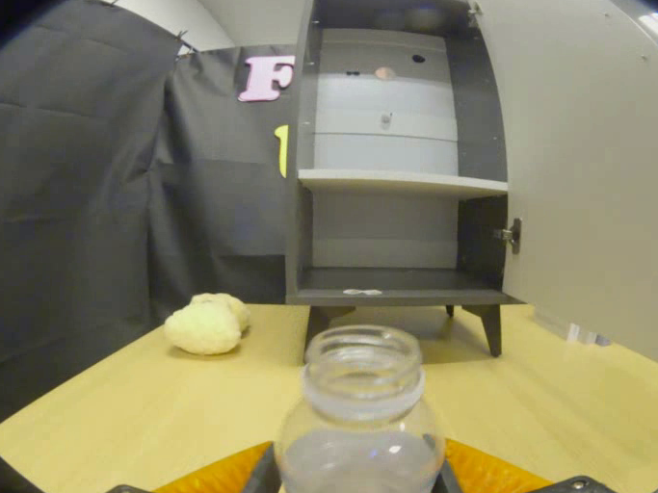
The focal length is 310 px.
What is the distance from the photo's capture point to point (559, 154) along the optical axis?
0.304 metres

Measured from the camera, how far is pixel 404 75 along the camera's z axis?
2.272 feet

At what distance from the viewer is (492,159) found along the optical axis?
1.721 feet

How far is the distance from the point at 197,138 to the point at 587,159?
125.8cm

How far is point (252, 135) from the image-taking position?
1172mm

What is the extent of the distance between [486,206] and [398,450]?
21.32 inches

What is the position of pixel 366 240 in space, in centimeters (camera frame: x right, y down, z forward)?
(8.2, -1.6, 67.2)

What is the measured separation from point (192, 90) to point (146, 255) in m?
0.869

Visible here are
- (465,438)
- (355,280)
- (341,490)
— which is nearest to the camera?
(341,490)

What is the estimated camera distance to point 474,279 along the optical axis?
0.528 m

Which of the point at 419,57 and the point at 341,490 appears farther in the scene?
the point at 419,57

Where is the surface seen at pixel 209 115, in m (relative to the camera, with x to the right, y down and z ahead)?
(-0.510, -0.654, 1.145)

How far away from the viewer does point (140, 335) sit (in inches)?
36.05

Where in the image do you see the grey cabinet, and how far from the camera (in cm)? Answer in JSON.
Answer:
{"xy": [391, 293], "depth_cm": 43.9}

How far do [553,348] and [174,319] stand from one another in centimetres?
71.4

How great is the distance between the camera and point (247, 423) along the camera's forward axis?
0.293 metres

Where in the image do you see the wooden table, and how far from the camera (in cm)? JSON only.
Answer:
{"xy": [112, 413], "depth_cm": 26.5}

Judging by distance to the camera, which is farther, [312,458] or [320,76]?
[320,76]

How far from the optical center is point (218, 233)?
1.051m
